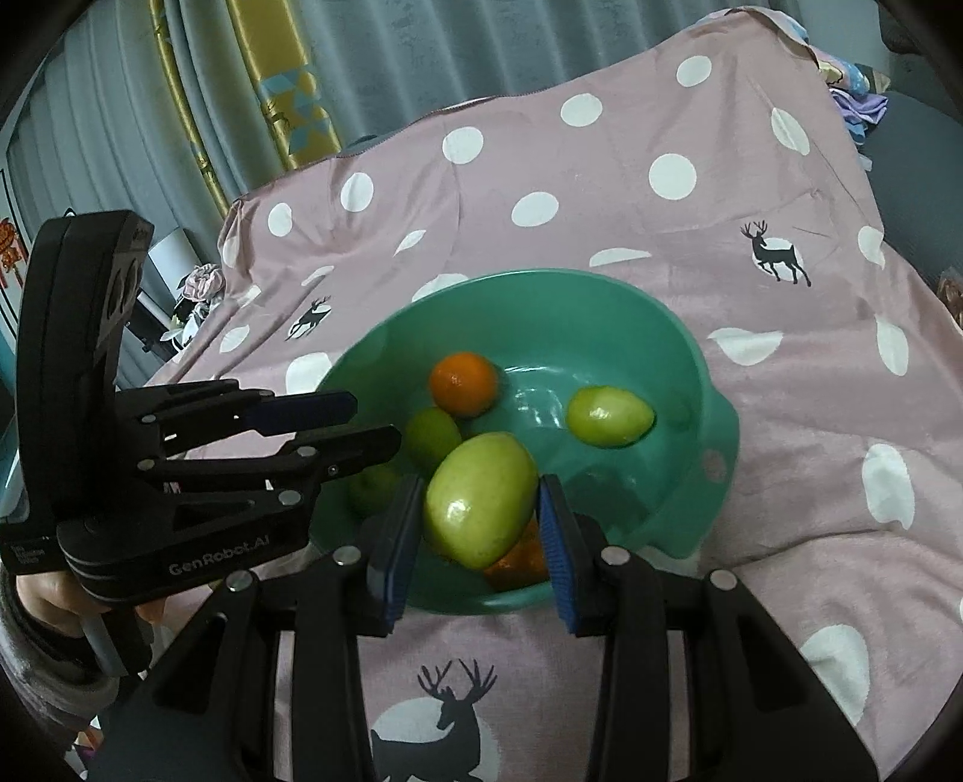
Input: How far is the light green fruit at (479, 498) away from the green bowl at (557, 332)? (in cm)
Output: ~16.4 cm
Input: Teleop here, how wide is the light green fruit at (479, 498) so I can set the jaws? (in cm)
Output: ~3.2 cm
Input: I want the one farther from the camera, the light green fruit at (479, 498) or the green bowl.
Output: The green bowl
